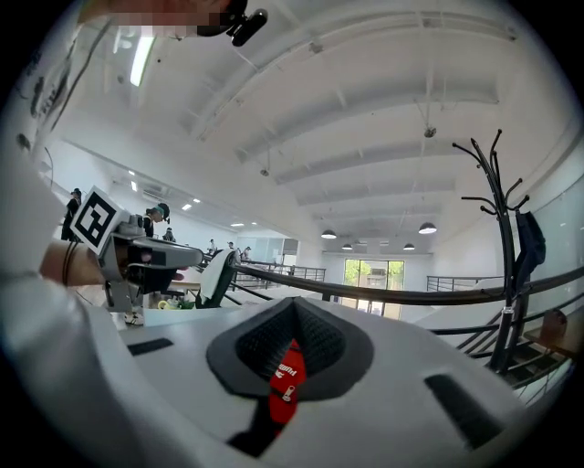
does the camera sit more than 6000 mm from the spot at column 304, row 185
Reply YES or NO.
NO.

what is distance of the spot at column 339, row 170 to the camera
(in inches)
135.0 in.

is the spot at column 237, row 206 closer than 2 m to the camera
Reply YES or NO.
NO.

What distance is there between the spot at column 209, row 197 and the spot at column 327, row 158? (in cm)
311.8 cm.

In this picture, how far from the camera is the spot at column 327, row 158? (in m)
3.289 m.

